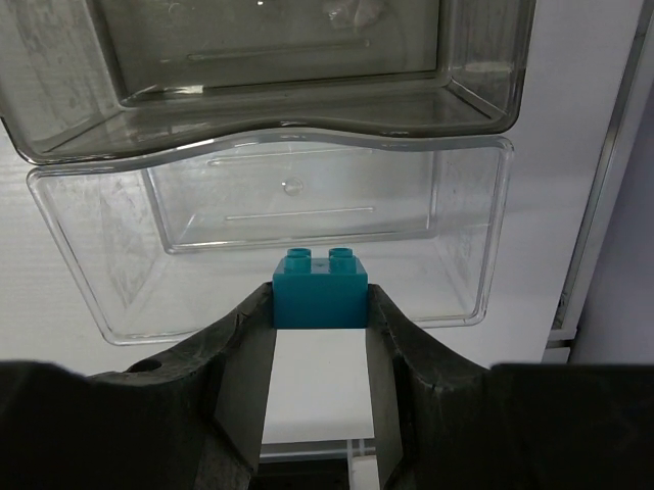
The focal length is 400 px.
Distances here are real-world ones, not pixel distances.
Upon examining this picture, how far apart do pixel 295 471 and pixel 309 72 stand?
295mm

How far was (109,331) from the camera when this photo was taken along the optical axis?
16.6 cm

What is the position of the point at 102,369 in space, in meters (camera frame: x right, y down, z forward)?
(-0.157, 0.085, 0.268)

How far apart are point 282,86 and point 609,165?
178 mm

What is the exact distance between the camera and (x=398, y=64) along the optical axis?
0.17 meters

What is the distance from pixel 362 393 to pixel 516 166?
0.18 metres

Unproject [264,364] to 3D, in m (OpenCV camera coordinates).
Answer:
(-0.021, 0.036, 0.119)

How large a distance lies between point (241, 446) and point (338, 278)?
0.06 meters

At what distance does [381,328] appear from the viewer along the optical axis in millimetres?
100

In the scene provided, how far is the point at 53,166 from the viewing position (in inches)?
5.08

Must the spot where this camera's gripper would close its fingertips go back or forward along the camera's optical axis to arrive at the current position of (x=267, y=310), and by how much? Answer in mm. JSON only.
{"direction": "back", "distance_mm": 25}

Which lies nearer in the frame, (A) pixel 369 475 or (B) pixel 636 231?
(B) pixel 636 231

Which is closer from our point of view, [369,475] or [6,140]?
[6,140]

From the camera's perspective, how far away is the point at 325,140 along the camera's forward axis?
145 millimetres

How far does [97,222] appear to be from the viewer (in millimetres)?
159

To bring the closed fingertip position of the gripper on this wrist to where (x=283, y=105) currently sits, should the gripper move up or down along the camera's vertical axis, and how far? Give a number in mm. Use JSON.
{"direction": "up", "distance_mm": 79}

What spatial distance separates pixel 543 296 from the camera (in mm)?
246

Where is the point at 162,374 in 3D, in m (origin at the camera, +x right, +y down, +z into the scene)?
(-0.029, 0.022, 0.068)

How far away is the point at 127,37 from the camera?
167 mm

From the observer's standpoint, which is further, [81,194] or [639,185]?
[639,185]

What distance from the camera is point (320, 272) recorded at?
5.44 inches

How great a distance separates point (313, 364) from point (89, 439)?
0.24 m

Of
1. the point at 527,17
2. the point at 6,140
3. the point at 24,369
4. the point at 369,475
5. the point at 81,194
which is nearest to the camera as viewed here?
the point at 24,369

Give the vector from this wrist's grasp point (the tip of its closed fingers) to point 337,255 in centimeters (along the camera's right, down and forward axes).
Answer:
(0.6, -1.4, 0.2)

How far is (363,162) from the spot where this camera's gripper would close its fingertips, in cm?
7.8

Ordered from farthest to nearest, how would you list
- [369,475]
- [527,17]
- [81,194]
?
[369,475] > [81,194] > [527,17]

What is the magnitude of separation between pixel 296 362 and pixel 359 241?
10.3cm
